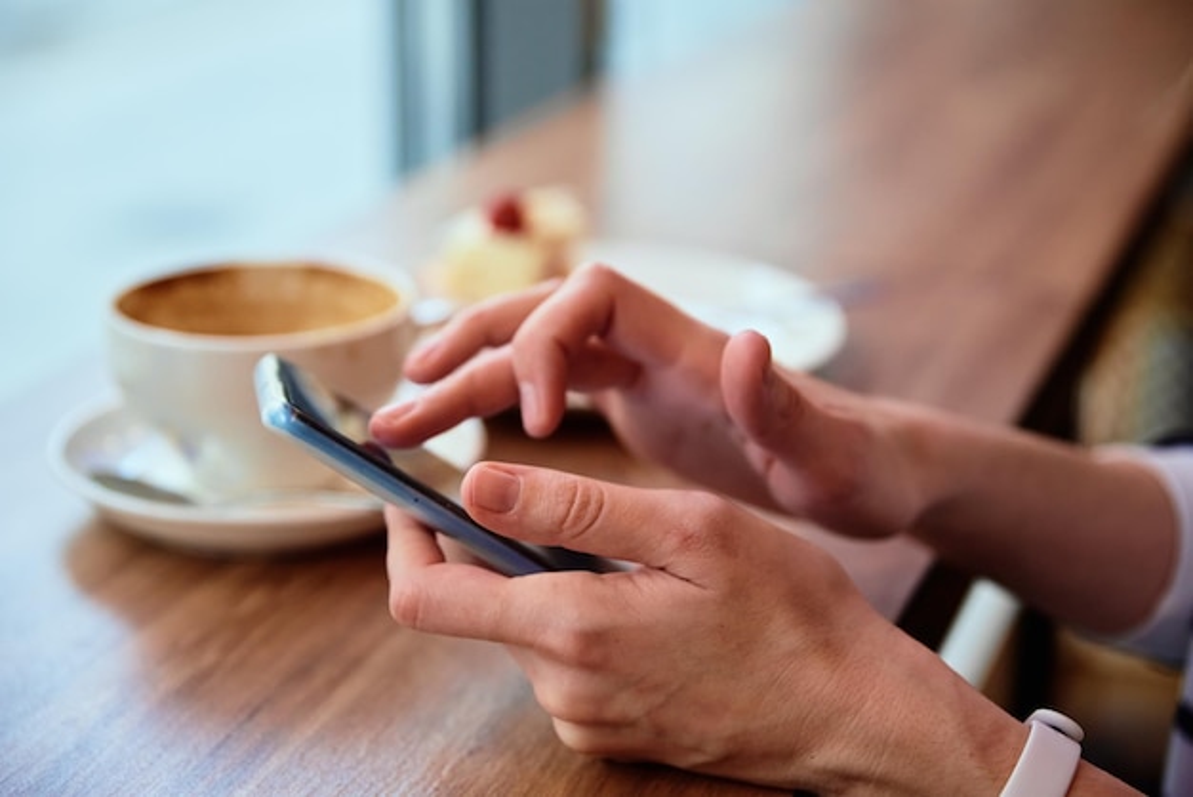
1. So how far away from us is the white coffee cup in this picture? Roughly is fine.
about 79 cm
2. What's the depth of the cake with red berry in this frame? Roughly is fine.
about 101 cm
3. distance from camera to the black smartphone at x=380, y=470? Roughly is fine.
about 65 cm
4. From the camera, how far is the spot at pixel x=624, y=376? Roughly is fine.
about 77 cm
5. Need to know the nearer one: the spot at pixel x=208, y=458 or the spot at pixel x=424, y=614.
the spot at pixel x=424, y=614
